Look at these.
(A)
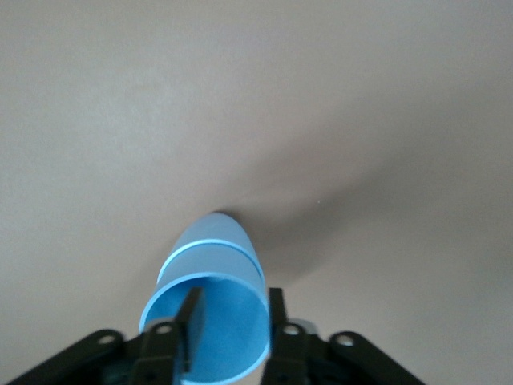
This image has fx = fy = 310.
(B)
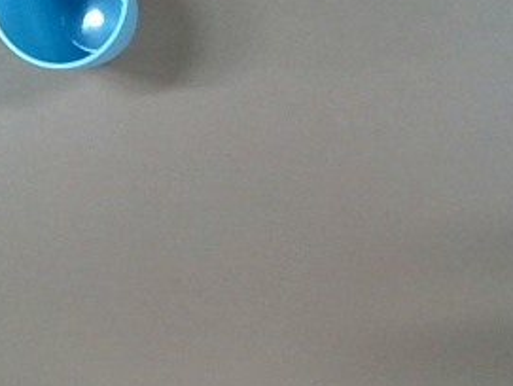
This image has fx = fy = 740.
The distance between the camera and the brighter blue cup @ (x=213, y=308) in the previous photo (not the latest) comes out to 23.3 centimeters.
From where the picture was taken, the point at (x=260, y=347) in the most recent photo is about 53.7 centimeters away.
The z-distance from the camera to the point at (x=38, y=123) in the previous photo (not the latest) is 29.9 centimeters.
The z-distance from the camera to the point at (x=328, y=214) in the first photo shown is 33.1 centimeters.
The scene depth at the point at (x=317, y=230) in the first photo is 33.5 centimeters.
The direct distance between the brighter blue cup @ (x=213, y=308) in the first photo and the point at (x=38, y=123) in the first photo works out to 24.6 centimeters.
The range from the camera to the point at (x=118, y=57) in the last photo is 51.1 centimeters.
